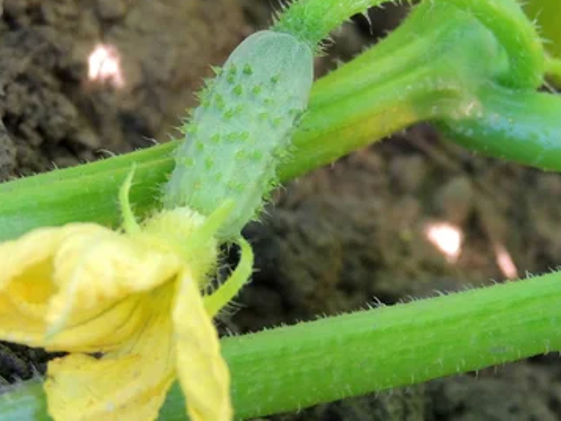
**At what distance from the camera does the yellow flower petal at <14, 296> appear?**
24.6 cm

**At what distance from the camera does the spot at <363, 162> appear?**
39.3 cm

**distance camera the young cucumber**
26.5 cm

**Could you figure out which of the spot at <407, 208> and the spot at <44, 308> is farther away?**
the spot at <407, 208>

